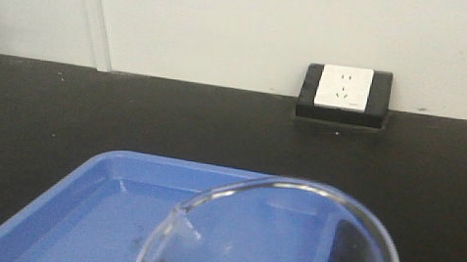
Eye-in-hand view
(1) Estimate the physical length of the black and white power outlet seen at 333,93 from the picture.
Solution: 14.7 centimeters
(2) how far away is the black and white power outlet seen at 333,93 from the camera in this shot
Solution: 81.1 centimeters
